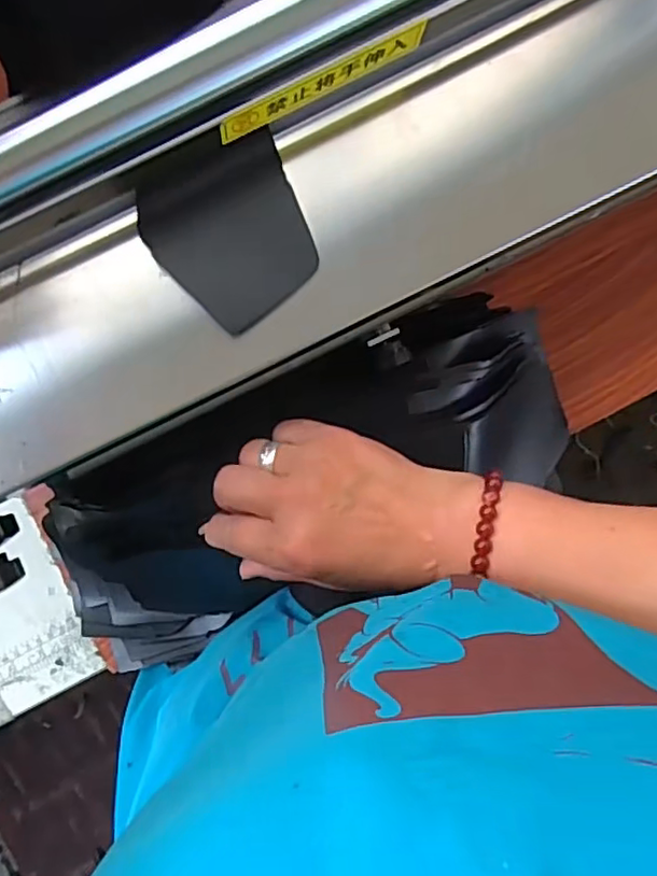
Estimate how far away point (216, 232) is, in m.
0.32
